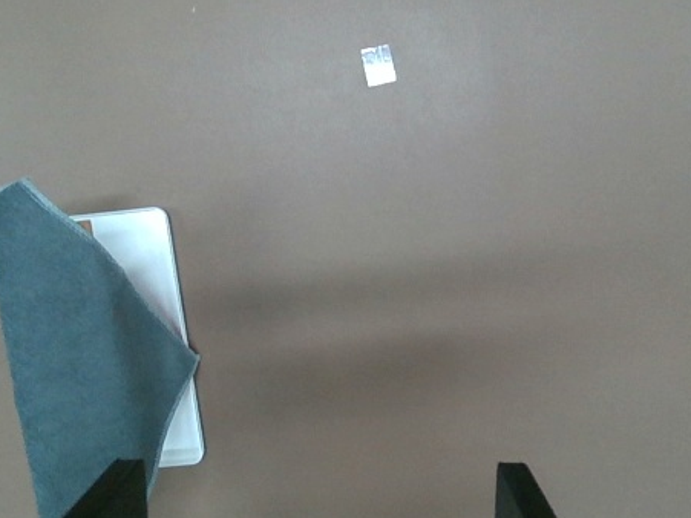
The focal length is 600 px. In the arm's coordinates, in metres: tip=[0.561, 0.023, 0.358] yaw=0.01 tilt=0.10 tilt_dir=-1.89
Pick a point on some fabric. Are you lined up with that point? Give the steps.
Fabric: at (100, 371)
Going straight down, the gripper lands at: (362, 245)
Error right in the picture ≈ -0.180 m
Error up in the picture ≈ -0.063 m
Picture right, in the arm's axes = (cos(yaw), sin(yaw)) = (cos(0.01), sin(0.01)) = (1.000, 0.010)
Picture up, in the arm's axes = (-sin(yaw), cos(yaw)) = (-0.010, 1.000)
Move = error right * picture right + error up * picture up = -0.180 * (1.000, 0.010) + (-0.063) * (-0.010, 1.000) = (-0.179, -0.065) m
New position = tip + move = (0.561, 0.023) + (-0.179, -0.065) = (0.382, -0.042) m
Distance to move = sqrt((-0.179)^2 + (-0.065)^2) = 0.190 m
Lined up (within 0.02 m)? 0.190 >= 0.02, so no
